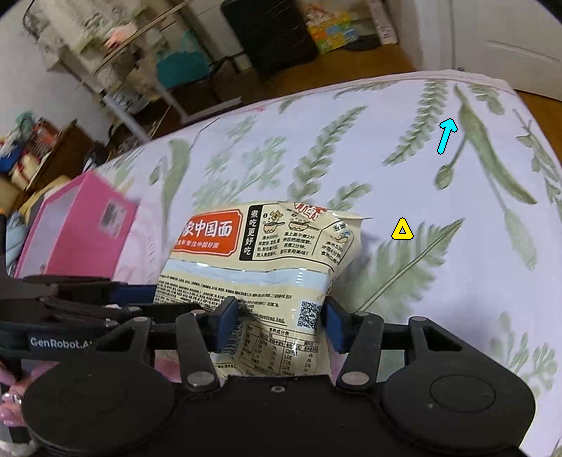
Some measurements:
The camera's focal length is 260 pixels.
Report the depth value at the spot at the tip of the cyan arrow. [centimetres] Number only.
22.9
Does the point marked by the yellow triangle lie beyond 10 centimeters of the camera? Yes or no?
yes
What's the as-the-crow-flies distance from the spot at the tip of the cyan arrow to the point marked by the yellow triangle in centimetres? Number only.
16.0
